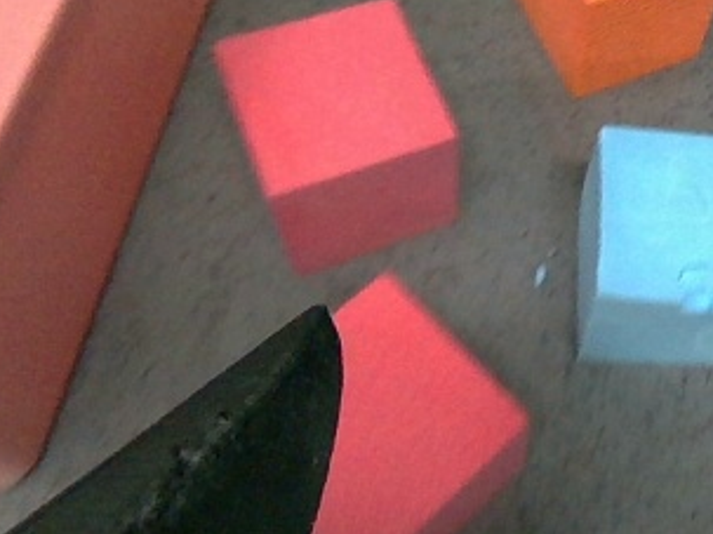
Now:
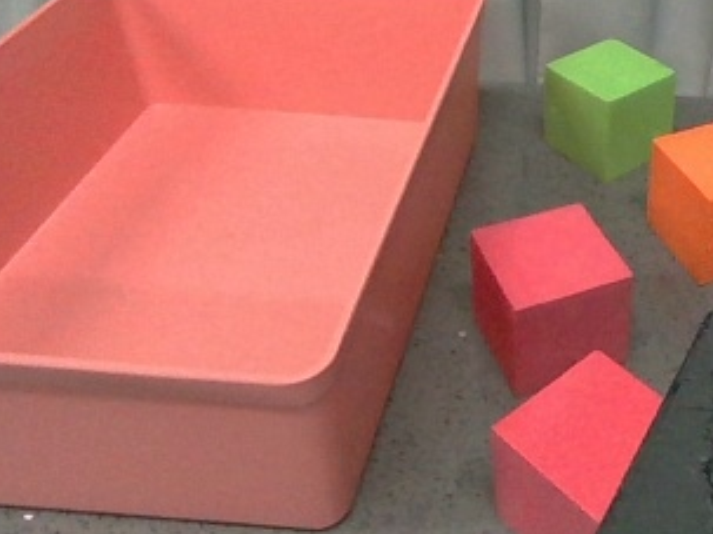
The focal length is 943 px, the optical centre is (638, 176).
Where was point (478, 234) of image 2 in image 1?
[230, 47]
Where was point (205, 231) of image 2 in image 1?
out of view
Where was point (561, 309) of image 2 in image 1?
[343, 188]
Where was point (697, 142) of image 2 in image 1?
out of view
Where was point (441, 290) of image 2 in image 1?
[205, 91]
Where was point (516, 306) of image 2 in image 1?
[273, 189]
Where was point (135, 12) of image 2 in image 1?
out of view
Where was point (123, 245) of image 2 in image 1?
out of view
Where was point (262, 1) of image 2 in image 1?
out of view
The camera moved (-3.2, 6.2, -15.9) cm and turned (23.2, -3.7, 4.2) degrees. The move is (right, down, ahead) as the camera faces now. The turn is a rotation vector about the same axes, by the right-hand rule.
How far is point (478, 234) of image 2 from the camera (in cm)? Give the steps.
Same point in image 1: (230, 47)
Lens distortion: small
Corrected for the turn = (230, 47) rotated by (-23.2, 3.7, -4.2) degrees = (295, 463)
Disparity in y = 463 − 234 = 229 px
Pixels from centre = 463 − 176 = 287 px
Depth = (focal length × move down − pixels from centre × move ahead) ÷ disparity = (943 × 6.2 − 287 × (-15.9)) ÷ 229 = (5846.6 − (-4563.3)) ÷ 229 = 10409.9 ÷ 229 = 45.5 cm
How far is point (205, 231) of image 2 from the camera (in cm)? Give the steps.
Same point in image 1: out of view, so can't triangulate
Depth by eye ≈ 53.1 cm
